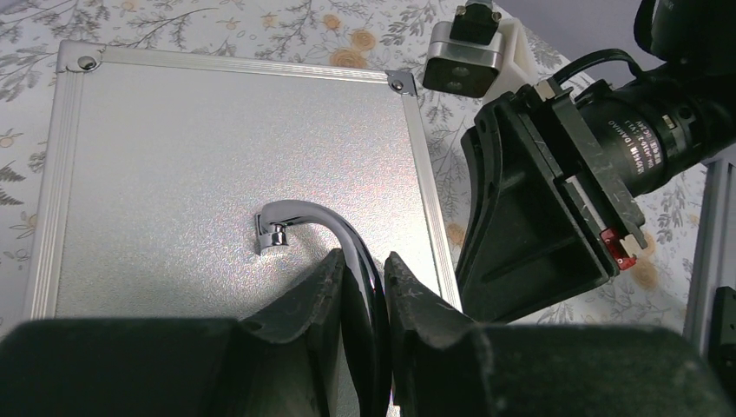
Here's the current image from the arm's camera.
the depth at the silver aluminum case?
Roughly 15.0 cm
